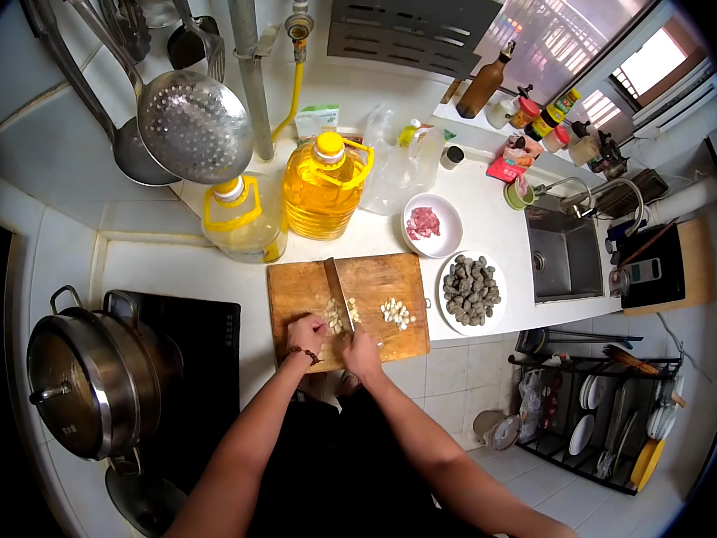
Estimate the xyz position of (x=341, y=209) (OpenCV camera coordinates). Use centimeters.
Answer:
(-3.2, -11.5, 51.9)

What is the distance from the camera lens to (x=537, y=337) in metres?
1.529

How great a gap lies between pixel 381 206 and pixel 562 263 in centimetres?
109.6

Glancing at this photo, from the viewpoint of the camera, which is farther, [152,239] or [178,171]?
[152,239]

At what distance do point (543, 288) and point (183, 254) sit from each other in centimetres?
142.0

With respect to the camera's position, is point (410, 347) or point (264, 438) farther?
point (410, 347)

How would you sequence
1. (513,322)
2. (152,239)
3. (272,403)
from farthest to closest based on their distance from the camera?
(513,322) → (152,239) → (272,403)

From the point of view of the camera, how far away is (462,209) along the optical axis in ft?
2.664

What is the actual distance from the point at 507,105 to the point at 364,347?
2.540ft

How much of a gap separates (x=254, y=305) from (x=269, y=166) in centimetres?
38.8

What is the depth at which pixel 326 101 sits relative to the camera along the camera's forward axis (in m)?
0.606

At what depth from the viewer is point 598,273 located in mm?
932

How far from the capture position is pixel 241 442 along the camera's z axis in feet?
1.012

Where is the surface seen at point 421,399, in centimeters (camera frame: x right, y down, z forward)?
(38.2, 77.4, 148.1)

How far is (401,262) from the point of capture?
28.46 inches

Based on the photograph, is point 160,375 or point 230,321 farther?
point 230,321

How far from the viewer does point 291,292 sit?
65.5cm

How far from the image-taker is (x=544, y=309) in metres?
0.805

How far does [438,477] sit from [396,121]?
821 millimetres

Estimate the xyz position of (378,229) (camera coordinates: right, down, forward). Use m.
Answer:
(0.057, -0.109, 0.753)

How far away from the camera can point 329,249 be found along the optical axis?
2.368 feet

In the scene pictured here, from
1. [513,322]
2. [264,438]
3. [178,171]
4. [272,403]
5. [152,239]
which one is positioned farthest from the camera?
[513,322]

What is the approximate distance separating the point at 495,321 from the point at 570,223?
853 mm
